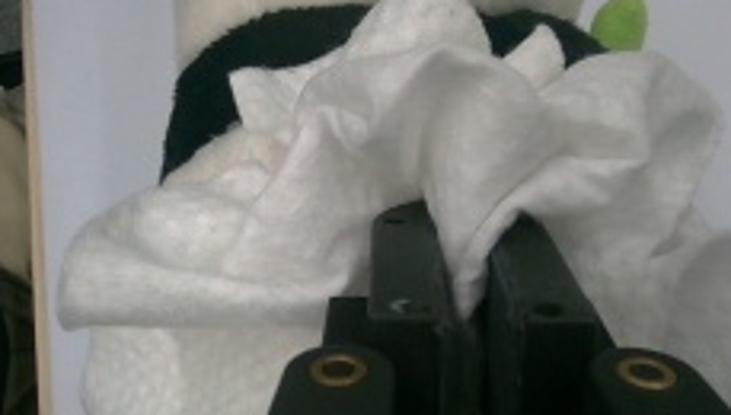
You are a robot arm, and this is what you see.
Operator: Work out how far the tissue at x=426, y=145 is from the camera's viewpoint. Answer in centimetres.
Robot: 10.6 centimetres
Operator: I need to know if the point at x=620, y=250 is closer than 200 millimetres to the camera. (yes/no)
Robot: yes
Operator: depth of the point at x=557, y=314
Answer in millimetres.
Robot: 77 millimetres
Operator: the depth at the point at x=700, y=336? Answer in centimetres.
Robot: 10.1 centimetres
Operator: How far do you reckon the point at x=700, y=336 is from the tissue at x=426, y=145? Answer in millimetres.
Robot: 50 millimetres
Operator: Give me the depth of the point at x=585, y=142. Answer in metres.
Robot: 0.106 metres
